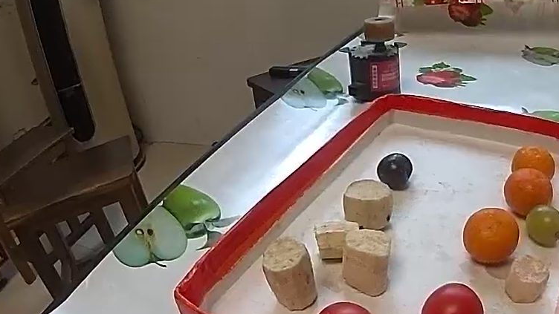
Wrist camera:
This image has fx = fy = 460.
For a 5 centimeters opening, is the beige chunk at pixel (287, 263) narrow enough?
Yes.
Next: overall length of the beige chunk at pixel (287, 263). Use cm. Reply in plain English.
In real life, the beige chunk at pixel (287, 263) is about 4.3 centimeters long.
distance the beige chunk at pixel (287, 263) and the green grape at pixel (543, 223)
Use cm. Reply in plain English.
A string stretched from the beige chunk at pixel (287, 263) to the green grape at pixel (543, 223) would measure 16.8 centimeters.
